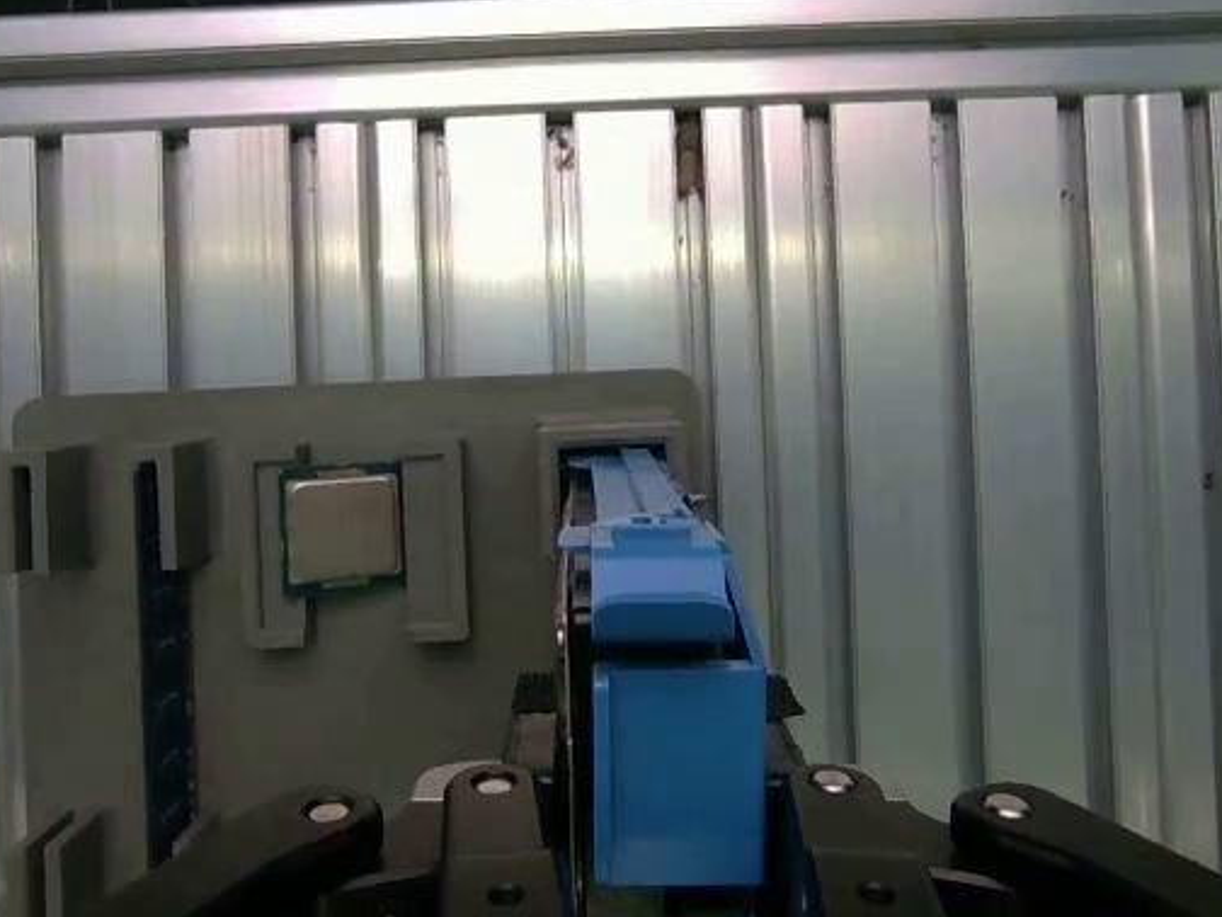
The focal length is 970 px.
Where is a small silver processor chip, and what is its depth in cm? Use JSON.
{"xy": [343, 532], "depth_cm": 27.9}
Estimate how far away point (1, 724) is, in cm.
29.6
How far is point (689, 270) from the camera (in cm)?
30.3
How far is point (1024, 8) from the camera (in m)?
0.30
